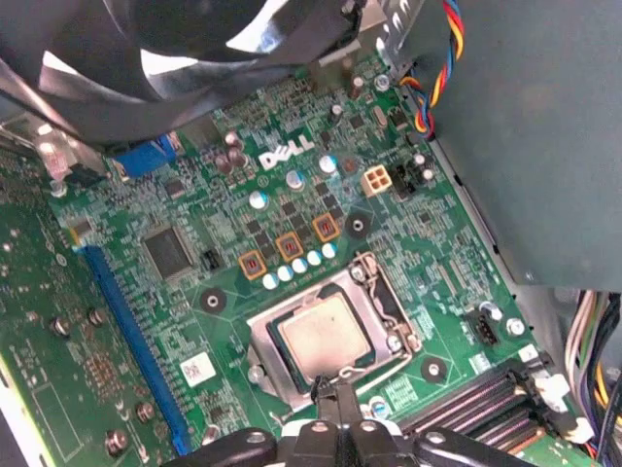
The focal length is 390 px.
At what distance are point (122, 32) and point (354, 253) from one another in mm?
127

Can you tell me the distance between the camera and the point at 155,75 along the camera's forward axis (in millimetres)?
115

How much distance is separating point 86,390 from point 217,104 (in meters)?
0.104

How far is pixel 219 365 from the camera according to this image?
0.175 metres

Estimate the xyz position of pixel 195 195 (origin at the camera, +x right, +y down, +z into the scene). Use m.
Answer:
(-0.054, -0.020, 0.181)

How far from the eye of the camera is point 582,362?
174 mm

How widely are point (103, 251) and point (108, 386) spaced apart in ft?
0.218

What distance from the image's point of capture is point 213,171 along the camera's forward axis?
0.597 feet

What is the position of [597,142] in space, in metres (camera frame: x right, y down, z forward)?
(0.084, -0.028, 0.111)

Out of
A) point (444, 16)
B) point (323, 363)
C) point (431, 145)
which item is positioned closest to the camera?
point (444, 16)

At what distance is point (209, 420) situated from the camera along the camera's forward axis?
173 mm

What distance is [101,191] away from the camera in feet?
0.586

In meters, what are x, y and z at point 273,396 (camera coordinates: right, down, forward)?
(-0.017, 0.072, 0.175)

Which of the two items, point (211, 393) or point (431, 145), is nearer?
point (211, 393)

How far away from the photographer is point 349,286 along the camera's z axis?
0.176 meters

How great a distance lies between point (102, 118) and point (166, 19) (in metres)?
0.041

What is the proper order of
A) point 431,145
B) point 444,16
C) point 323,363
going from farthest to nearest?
point 431,145 → point 323,363 → point 444,16

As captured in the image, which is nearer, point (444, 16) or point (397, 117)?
point (444, 16)

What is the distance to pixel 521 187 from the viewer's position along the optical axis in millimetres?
154

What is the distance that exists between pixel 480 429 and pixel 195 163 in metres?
0.180

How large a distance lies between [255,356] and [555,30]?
0.526ft

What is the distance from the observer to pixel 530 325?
0.193 m
